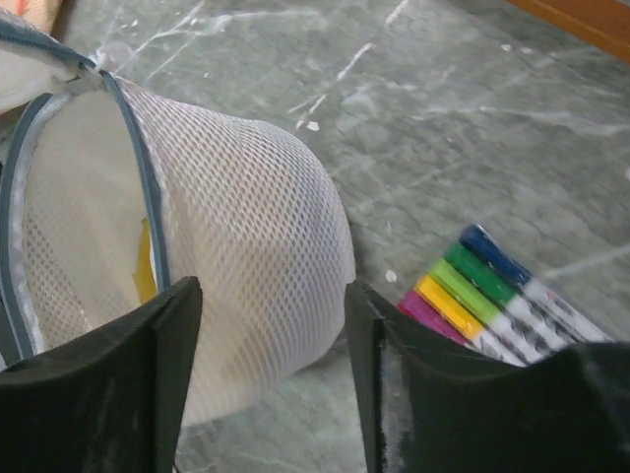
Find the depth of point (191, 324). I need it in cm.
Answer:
12.7
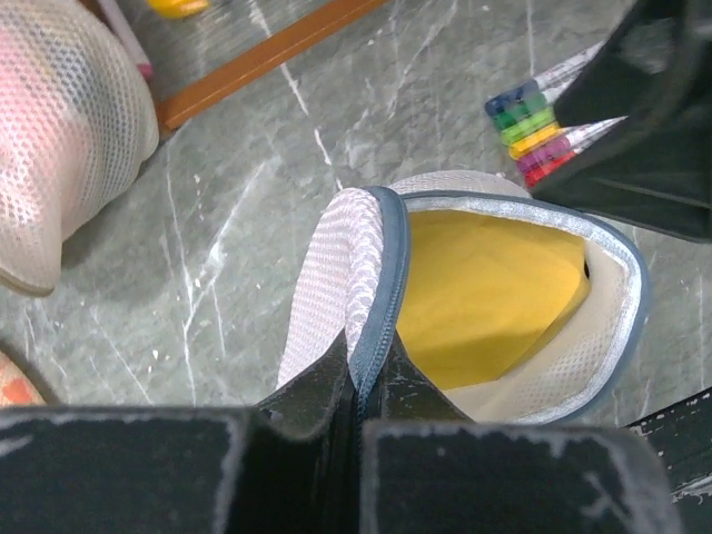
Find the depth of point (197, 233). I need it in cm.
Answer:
39.2
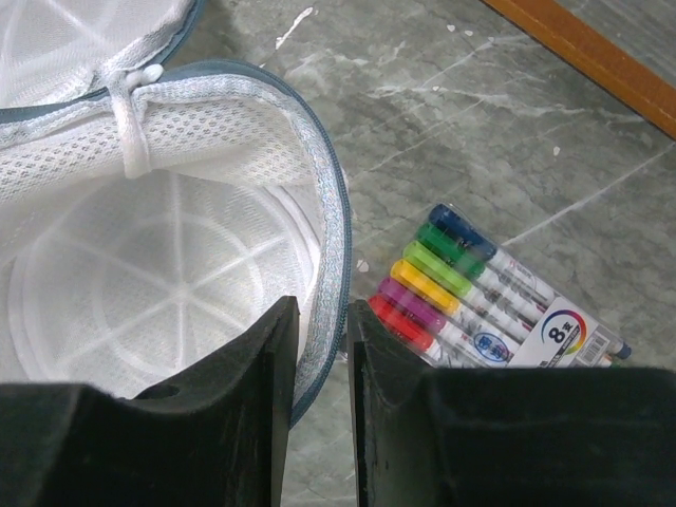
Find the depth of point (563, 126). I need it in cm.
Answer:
26.4
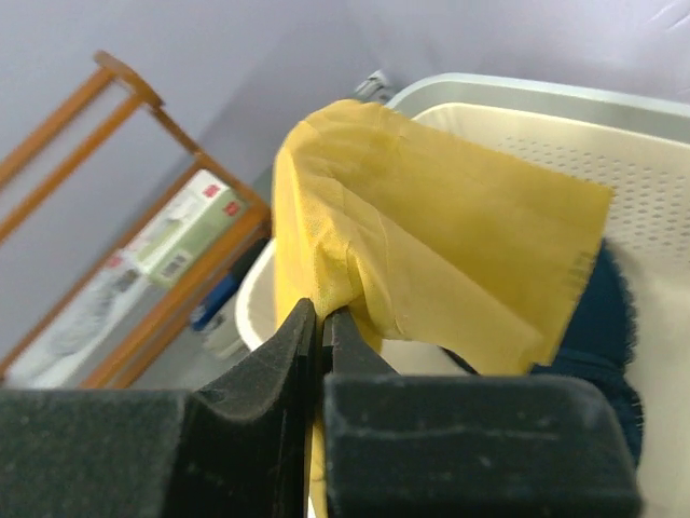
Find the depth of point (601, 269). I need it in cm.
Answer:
37.3
